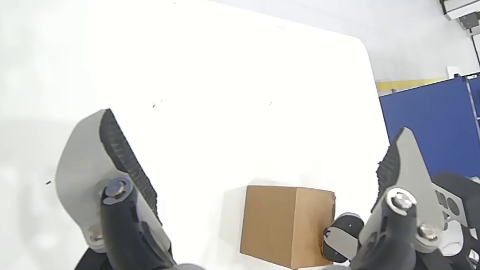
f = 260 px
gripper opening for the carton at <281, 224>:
94 millimetres
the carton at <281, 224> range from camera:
275 millimetres
